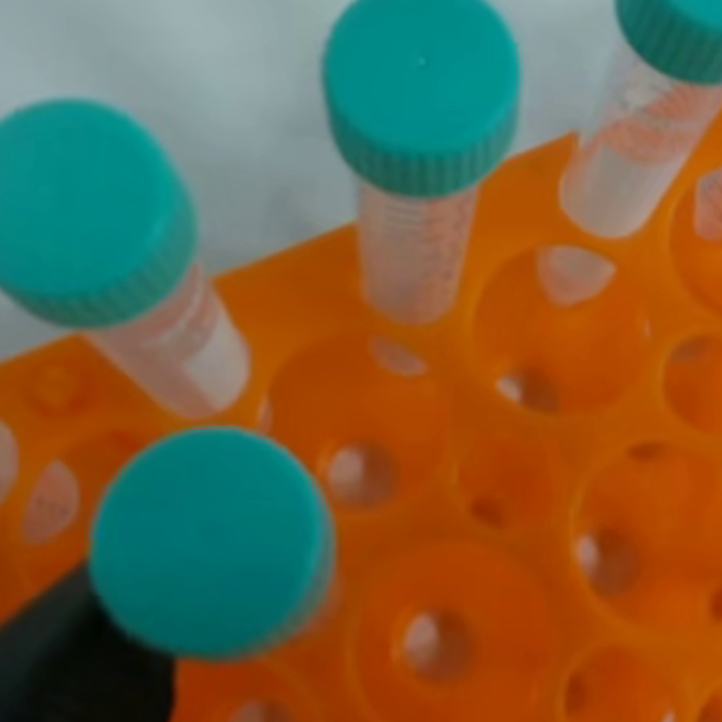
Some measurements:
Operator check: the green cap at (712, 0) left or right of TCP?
right
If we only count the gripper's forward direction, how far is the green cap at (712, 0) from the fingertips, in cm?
approx. 0.7 cm
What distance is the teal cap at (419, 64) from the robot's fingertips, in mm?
approx. 64 mm
